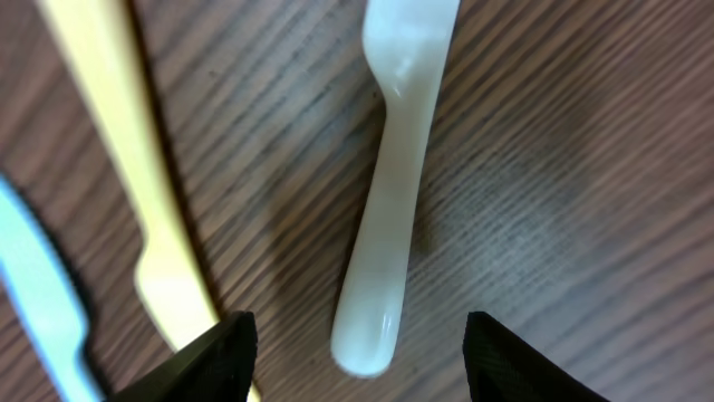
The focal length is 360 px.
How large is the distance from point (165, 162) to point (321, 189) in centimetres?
5.0

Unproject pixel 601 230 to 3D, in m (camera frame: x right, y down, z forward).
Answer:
(0.078, 0.010, 0.112)

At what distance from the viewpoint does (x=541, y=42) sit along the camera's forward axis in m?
0.096

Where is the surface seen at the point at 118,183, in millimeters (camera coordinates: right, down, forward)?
(-77, -5, 117)

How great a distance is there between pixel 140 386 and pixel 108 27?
91 millimetres

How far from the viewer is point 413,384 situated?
138 mm

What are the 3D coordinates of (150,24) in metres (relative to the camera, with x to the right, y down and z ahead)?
(-0.057, -0.049, 0.100)

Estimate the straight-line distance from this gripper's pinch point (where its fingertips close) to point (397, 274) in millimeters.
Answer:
31

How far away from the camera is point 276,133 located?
0.108 m

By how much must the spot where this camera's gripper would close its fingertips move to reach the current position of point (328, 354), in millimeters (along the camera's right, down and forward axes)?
(-9, 23, 41)

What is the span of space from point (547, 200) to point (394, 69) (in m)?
0.061

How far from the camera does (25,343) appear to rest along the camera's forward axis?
0.471ft

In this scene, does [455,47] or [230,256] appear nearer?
[455,47]

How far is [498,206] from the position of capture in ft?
0.367

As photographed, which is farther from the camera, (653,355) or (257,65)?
(653,355)

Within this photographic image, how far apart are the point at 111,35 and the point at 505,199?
0.122 m

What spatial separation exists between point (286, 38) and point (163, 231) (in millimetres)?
70

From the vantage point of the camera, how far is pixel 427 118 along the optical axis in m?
0.103

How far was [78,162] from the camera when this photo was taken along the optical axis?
0.115m

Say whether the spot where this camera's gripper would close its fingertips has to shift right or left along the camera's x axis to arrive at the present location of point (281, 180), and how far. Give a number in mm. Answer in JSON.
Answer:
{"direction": "left", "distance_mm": 22}

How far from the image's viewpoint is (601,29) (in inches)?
3.70

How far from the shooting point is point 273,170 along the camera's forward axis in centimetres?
11.2

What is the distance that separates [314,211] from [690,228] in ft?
0.382

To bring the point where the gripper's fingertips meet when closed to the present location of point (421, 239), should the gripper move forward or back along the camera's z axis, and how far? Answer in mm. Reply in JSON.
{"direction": "forward", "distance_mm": 22}
